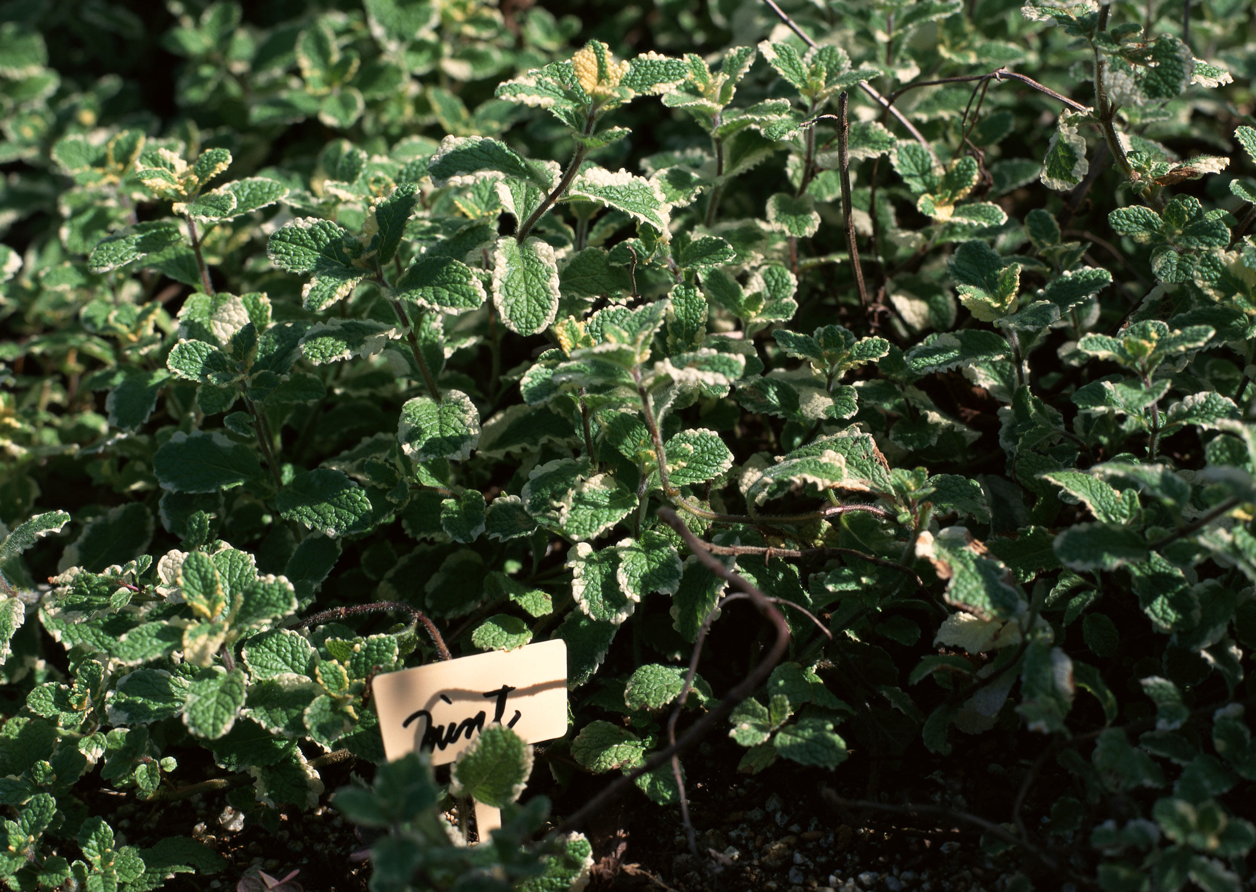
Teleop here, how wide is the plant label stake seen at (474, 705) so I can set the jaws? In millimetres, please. I'd put it at 59 millimetres.
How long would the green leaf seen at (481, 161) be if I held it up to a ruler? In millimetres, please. It's about 39 millimetres long.
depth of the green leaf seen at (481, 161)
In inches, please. 18.0 inches, roughly.
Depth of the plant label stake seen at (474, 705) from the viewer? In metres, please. Maybe 0.429 metres.
